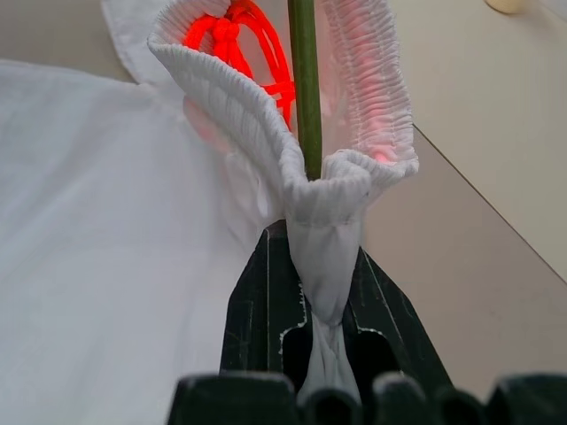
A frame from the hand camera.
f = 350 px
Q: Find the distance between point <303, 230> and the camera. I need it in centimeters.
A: Roughly 6.5 centimeters.
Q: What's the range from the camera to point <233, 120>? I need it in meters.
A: Roughly 0.091 meters.
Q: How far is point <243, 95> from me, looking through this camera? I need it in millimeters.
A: Estimated at 82 millimeters.
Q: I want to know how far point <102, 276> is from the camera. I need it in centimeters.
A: About 19.8 centimeters from the camera.
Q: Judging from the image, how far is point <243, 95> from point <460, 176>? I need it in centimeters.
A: approx 29.2 centimeters
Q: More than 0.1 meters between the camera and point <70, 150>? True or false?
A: true
